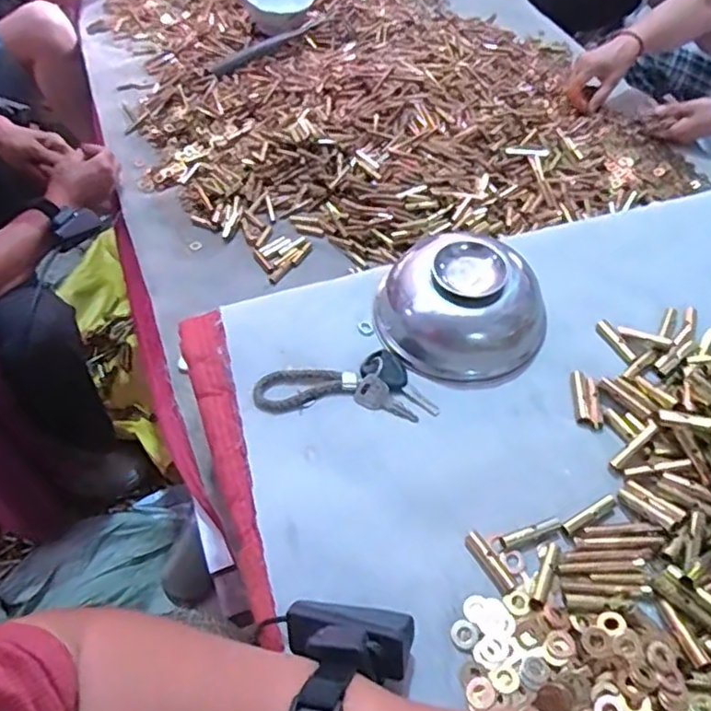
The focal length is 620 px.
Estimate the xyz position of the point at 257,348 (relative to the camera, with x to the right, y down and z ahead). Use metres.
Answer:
(-0.079, -0.005, 0.501)

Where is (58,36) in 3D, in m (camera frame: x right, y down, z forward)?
(-0.565, -0.606, 1.186)

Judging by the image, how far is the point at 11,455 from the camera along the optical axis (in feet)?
3.02

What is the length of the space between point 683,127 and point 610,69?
5.94 inches

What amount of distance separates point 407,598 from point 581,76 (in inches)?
37.13

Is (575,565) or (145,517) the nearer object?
(575,565)

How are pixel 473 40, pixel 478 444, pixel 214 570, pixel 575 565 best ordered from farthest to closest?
pixel 473 40 → pixel 214 570 → pixel 478 444 → pixel 575 565

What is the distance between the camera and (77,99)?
4.534 feet

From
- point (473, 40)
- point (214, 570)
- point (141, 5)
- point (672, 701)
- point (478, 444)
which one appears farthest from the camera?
point (141, 5)

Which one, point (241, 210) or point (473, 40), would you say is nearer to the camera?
point (241, 210)

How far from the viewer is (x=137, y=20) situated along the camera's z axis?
4.136ft

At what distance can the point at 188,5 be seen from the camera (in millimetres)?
1291

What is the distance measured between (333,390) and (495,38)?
0.99 m

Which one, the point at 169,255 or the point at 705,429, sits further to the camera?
the point at 169,255

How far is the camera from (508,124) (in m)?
0.96

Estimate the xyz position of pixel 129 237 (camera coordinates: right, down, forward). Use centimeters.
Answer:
(-31.7, -16.6, 87.2)

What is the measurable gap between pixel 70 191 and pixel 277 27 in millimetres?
574

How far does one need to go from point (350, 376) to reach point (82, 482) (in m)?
0.73

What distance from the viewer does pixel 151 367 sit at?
0.76 meters

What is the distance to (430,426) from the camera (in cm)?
46.8

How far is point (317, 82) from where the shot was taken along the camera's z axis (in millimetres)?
1043

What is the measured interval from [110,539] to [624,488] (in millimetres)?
786

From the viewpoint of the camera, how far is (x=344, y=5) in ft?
4.13
